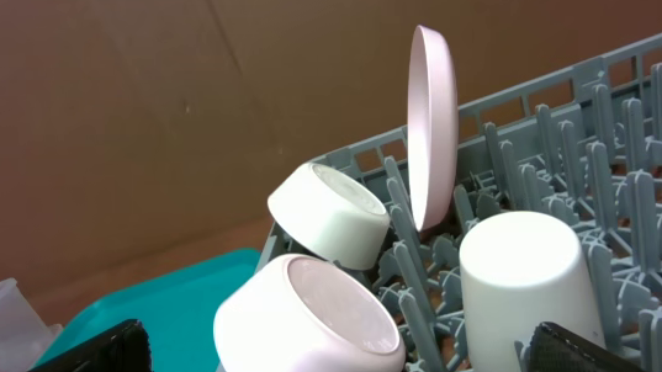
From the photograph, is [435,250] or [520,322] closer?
[520,322]

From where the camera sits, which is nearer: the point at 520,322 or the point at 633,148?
the point at 520,322

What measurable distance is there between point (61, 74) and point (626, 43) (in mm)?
789

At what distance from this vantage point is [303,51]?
0.553 meters

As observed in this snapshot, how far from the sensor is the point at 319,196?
0.327 metres

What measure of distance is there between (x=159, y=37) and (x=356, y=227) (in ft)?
1.361

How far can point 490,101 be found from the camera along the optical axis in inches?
17.05

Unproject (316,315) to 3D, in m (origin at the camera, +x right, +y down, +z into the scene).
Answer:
(-0.007, 0.065, 0.198)

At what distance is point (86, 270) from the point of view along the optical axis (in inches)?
29.25

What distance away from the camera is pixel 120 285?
2.138 feet

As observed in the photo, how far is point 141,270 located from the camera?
26.48 inches

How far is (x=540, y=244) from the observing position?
0.614 ft

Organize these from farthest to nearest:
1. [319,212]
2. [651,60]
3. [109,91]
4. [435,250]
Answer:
[109,91], [651,60], [435,250], [319,212]

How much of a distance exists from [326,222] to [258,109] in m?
0.321

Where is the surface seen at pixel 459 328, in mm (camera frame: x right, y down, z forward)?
(87, 97, 268)

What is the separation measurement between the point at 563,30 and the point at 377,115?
0.268 metres

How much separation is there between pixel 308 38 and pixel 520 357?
1.543 feet

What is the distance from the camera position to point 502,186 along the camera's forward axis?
0.421 meters

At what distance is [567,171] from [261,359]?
321mm

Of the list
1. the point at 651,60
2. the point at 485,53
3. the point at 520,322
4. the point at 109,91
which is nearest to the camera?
the point at 520,322

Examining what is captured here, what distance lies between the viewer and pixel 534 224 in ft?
0.658

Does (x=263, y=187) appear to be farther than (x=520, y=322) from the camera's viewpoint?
Yes

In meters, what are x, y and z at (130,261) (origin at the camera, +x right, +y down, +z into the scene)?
(-0.365, 0.138, 0.727)
